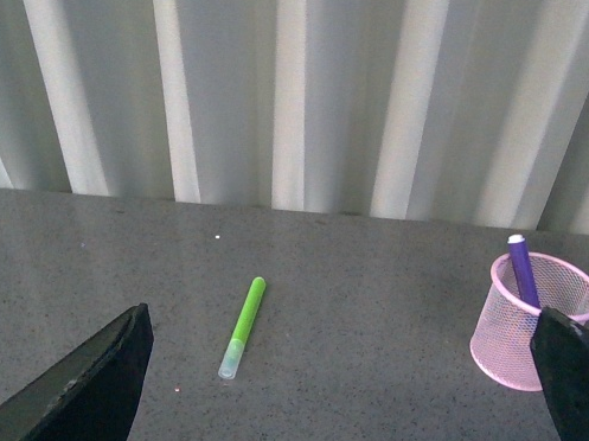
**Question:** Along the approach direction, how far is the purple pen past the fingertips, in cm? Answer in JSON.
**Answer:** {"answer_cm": 28.4}

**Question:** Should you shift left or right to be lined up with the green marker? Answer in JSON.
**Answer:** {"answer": "left"}

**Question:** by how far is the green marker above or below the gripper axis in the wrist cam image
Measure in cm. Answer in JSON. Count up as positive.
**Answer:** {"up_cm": -25.2}

